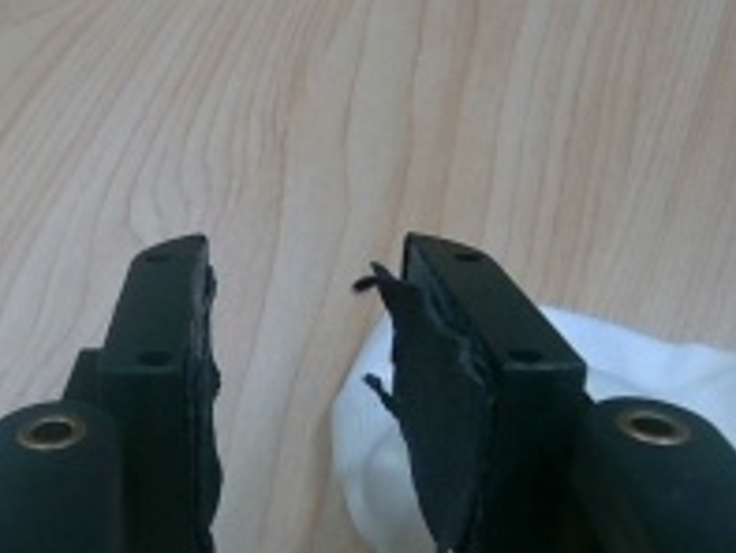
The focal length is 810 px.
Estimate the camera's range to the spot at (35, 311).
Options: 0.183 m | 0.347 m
0.183 m
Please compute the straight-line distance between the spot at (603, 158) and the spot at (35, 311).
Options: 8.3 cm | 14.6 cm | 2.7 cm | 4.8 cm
14.6 cm
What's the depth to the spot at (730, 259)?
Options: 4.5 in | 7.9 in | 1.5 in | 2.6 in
7.9 in
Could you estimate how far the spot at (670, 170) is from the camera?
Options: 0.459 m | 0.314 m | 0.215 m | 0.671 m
0.215 m
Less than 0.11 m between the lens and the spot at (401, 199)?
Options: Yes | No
No
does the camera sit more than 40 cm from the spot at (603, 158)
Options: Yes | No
No
